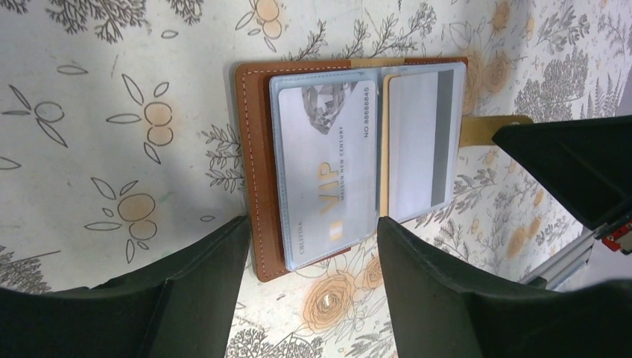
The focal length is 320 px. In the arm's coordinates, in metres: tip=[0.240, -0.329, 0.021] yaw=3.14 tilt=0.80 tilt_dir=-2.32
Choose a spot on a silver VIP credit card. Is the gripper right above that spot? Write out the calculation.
Silver VIP credit card: pixel (326, 126)
Spot straight below the gripper: (301, 215)
Offset right in the picture ≈ 0.014 m
Offset up in the picture ≈ 0.042 m
Picture right, in the arm's axes = (cos(yaw), sin(yaw)) = (cos(3.14), sin(3.14)) = (-1.000, 0.002)
Picture up, in the arm's axes = (-sin(yaw), cos(yaw)) = (-0.002, -1.000)
Move = offset right × picture right + offset up × picture up = 0.014 × (-1.000, 0.002) + 0.042 × (-0.002, -1.000) = (-0.014, -0.042) m
New position = tip + move = (0.240, -0.329) + (-0.014, -0.042) = (0.226, -0.371) m
Length of the move = √((-0.014)² + (-0.042)²) = 0.044 m
Lined up (within 0.02 m)? 0.044 ≥ 0.02, so no
